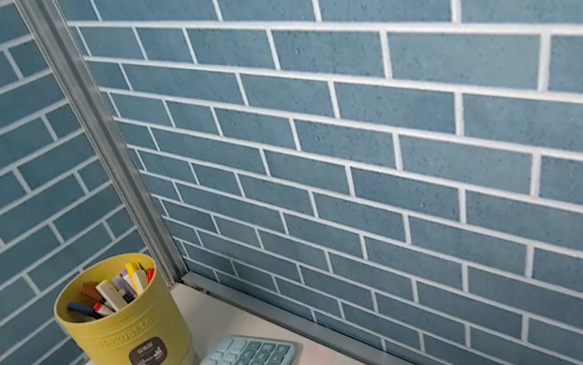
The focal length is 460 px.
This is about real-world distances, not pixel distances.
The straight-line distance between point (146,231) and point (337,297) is 36.8 centimeters.
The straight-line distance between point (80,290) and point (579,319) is 57.2 centimeters.
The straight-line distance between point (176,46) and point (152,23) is 3.6 centimeters.
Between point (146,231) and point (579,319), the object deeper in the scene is point (146,231).
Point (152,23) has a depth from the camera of 57.4 centimeters.
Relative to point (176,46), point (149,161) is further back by 19.0 centimeters.
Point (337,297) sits 61.1 centimeters from the camera.
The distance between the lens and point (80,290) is 61.7 centimeters.
